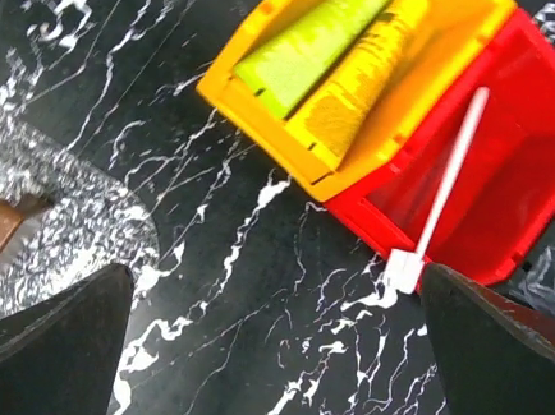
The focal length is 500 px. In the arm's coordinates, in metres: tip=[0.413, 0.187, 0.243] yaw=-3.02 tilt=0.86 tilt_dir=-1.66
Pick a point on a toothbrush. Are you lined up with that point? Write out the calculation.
Toothbrush: at (404, 266)
Where the gripper would land if lowered straight down: (209, 229)
Gap right in the picture ~ 0.133 m
Gap up in the picture ~ -0.026 m
Picture right, in the arm's axes = (cos(yaw), sin(yaw)) = (cos(-3.02), sin(-3.02)) = (-0.993, -0.121)
Picture up, in the arm's axes = (-sin(yaw), cos(yaw)) = (0.121, -0.993)
Move = gap right * picture right + gap up * picture up = 0.133 * (-0.993, -0.121) + (-0.026) * (0.121, -0.993) = (-0.135, 0.010) m
Goal = tip + move = (0.413, 0.187) + (-0.135, 0.010) = (0.278, 0.197) m
Length of the move = sqrt((-0.135)**2 + 0.010**2) = 0.135 m
Lined up (within 0.02 m)? 0.135 >= 0.02, so no
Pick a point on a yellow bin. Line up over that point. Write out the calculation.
Yellow bin: at (471, 7)
Where the gripper would land if lowered straight down: (209, 229)
Gap right in the picture ~ 0.176 m
Gap up in the picture ~ 0.154 m
Picture right, in the arm's axes = (cos(yaw), sin(yaw)) = (cos(-3.02), sin(-3.02)) = (-0.993, -0.121)
Picture up, in the arm's axes = (-sin(yaw), cos(yaw)) = (0.121, -0.993)
Move = gap right * picture right + gap up * picture up = 0.176 * (-0.993, -0.121) + 0.154 * (0.121, -0.993) = (-0.156, -0.174) m
Goal = tip + move = (0.413, 0.187) + (-0.156, -0.174) = (0.257, 0.013) m
Length of the move = sqrt((-0.156)**2 + (-0.174)**2) = 0.234 m
Lined up already (within 0.02 m)? 0.234 >= 0.02, so no
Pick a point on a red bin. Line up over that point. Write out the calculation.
Red bin: at (544, 134)
Where the gripper would land if lowered straight down: (209, 229)
Gap right in the picture ~ 0.269 m
Gap up in the picture ~ 0.073 m
Picture right, in the arm's axes = (cos(yaw), sin(yaw)) = (cos(-3.02), sin(-3.02)) = (-0.993, -0.121)
Picture up, in the arm's axes = (-sin(yaw), cos(yaw)) = (0.121, -0.993)
Move = gap right * picture right + gap up * picture up = 0.269 * (-0.993, -0.121) + 0.073 * (0.121, -0.993) = (-0.258, -0.105) m
Goal = tip + move = (0.413, 0.187) + (-0.258, -0.105) = (0.155, 0.082) m
Length of the move = sqrt((-0.258)**2 + (-0.105)**2) = 0.279 m
Lined up already (within 0.02 m)? 0.279 >= 0.02, so no
